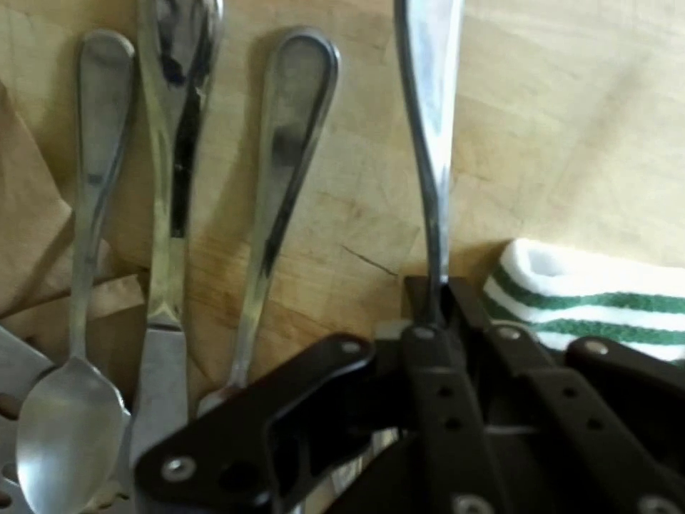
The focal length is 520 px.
> In this photo, does the shiny metal spoon near <433, 93> lie less than 0.09 metres from the point the shot was taken from?
a) Yes b) No
b
> Which is farther out, the spot at <83, 140> or the spot at <630, 445>?
a) the spot at <83, 140> b) the spot at <630, 445>
a
> Find out if the spot at <360, 173> is farther than 0.1 metres from the camera
a) No b) Yes
b
> Checking: how far is the spot at <360, 173> from the shiny metal spoon near <433, 93>?
a) 0.21 metres b) 0.05 metres c) 0.10 metres
b
> From where this photo was taken, how far away is the spot at <493, 148>?
a) 0.18 metres b) 0.12 metres
a
